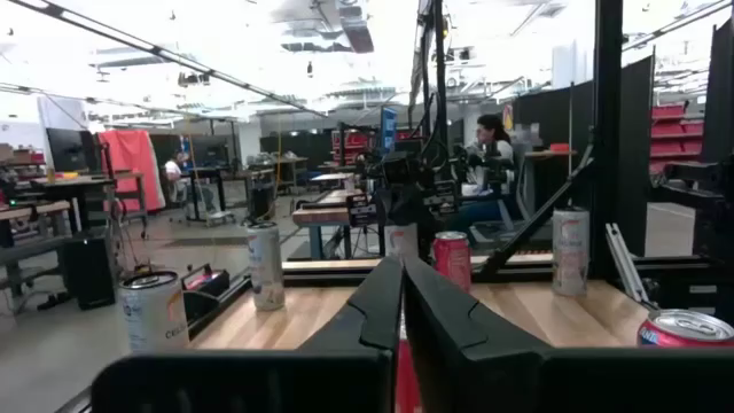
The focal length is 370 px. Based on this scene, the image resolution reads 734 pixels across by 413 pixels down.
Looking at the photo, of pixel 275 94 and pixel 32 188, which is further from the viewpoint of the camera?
pixel 275 94

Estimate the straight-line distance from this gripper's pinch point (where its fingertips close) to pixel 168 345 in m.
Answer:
0.378

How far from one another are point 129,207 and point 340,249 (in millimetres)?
4237

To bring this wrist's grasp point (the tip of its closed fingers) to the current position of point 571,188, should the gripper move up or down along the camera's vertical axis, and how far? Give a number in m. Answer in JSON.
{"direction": "up", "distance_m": 0.060}

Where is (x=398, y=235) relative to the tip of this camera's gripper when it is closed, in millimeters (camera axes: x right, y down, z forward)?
(40, 25, 525)

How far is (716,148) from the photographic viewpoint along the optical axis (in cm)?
228.7

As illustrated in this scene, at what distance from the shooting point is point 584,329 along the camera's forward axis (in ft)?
1.771

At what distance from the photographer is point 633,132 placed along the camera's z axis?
3008 mm

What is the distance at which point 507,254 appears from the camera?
73.8 cm

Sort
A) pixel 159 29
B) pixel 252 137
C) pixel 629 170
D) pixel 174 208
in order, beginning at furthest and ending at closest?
1. pixel 174 208
2. pixel 252 137
3. pixel 159 29
4. pixel 629 170

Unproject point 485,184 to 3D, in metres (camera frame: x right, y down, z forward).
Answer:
(0.619, -0.136, 1.974)

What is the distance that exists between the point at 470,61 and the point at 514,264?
15.112ft

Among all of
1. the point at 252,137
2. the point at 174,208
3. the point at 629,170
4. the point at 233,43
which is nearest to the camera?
the point at 629,170

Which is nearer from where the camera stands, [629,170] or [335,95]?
[629,170]

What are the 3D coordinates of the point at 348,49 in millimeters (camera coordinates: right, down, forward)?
(-277, -2087, 4835)

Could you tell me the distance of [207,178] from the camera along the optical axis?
5472 mm

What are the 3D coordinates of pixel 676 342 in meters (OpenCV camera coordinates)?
(0.236, 0.102, 0.282)

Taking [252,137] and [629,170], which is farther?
[252,137]

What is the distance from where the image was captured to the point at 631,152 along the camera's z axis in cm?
304.8

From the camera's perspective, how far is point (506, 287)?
2.353 ft

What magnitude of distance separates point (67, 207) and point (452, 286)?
399.8 cm

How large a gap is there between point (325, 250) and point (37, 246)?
2.468m

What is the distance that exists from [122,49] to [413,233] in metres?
5.492

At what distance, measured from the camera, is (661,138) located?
3682mm

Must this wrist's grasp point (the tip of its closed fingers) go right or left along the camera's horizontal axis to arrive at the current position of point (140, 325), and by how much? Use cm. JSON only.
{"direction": "left", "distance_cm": 24.3}

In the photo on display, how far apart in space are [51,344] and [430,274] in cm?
325.0

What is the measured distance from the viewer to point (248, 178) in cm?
535.8
